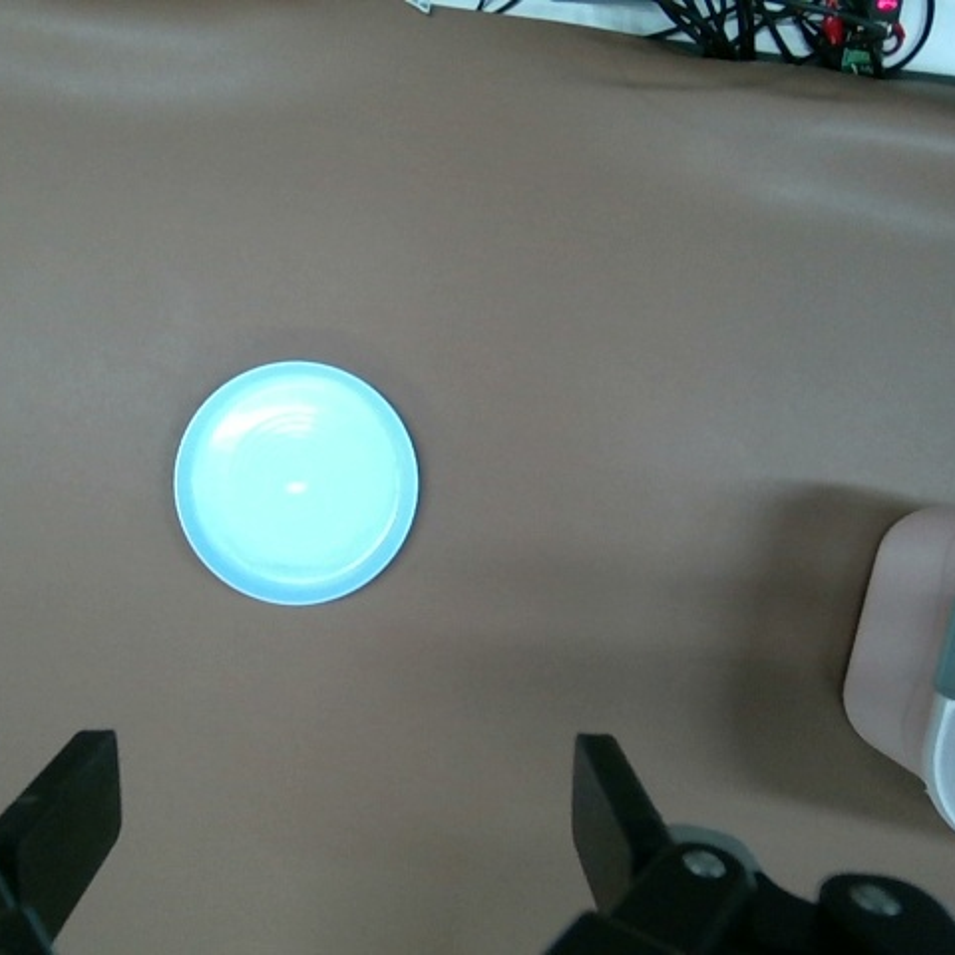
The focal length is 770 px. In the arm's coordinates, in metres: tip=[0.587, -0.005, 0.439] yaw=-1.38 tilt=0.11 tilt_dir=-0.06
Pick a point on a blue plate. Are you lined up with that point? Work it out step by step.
Blue plate: pixel (297, 468)
Going straight down, the gripper lands at: (367, 576)
Error right in the picture ≈ -0.054 m
Error up in the picture ≈ 0.085 m
Picture right, in the arm's axes = (cos(yaw), sin(yaw)) = (cos(-1.38), sin(-1.38)) = (0.190, -0.982)
Picture up, in the arm's axes = (-sin(yaw), cos(yaw)) = (0.982, 0.190)
Move = error right · picture right + error up · picture up = -0.054 · (0.190, -0.982) + 0.085 · (0.982, 0.190) = (0.073, 0.069) m
New position = tip + move = (0.587, -0.005) + (0.073, 0.069) = (0.660, 0.064) m
Length of the move = √(0.073² + 0.069²) = 0.100 m
Lined up (within 0.02 m)? 0.100 ≥ 0.02, so no
